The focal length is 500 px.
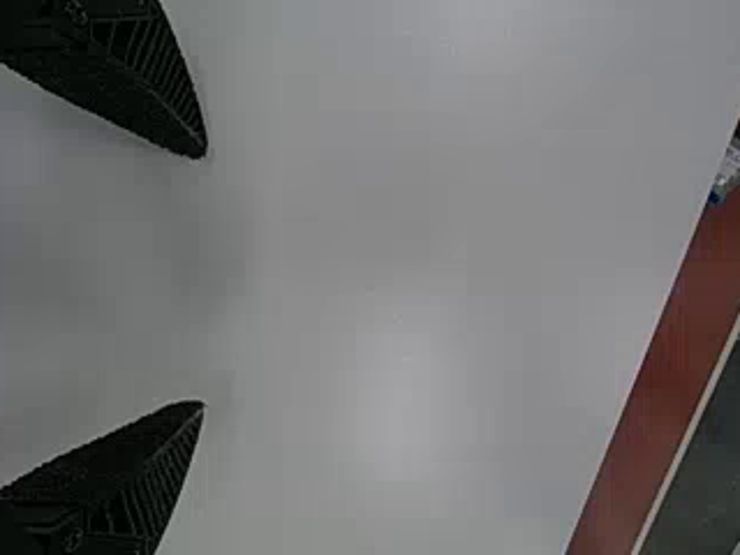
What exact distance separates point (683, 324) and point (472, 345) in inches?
88.62

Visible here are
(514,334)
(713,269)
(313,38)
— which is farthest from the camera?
(713,269)

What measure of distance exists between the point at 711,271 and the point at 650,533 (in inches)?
72.32

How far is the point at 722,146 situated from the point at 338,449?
34.2 centimetres

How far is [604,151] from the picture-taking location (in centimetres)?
30.0

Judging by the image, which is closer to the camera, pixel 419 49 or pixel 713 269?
pixel 419 49

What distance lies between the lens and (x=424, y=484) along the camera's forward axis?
1.176 ft

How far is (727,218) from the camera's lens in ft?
6.462

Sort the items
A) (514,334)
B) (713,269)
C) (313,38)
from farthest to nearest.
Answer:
(713,269), (514,334), (313,38)

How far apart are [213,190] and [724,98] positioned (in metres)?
0.337

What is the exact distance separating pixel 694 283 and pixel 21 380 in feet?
7.748

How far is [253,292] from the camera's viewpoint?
0.909ft

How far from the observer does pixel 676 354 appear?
2.205 metres

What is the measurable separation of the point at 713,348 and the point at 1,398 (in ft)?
9.383

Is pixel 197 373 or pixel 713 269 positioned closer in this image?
pixel 197 373

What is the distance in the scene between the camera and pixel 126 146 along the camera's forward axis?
23.7cm

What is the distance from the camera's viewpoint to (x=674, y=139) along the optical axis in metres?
0.321

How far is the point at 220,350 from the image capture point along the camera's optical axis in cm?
28.4

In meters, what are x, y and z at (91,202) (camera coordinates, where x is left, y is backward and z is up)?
(0.130, -0.241, 0.035)

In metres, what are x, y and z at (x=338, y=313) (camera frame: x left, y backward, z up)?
(0.017, -0.290, -0.021)

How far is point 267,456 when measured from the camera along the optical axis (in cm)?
31.8

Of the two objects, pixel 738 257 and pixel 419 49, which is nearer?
pixel 419 49

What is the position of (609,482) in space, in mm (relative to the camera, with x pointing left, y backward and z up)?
(-1166, -2356, -997)
